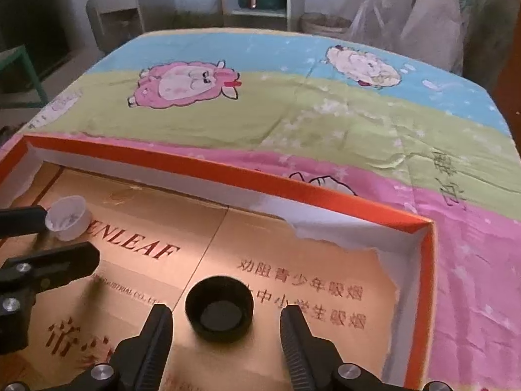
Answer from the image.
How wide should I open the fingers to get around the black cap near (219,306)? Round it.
The black cap near (219,306): about 3 cm.
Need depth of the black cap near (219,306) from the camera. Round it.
Maybe 14 cm.
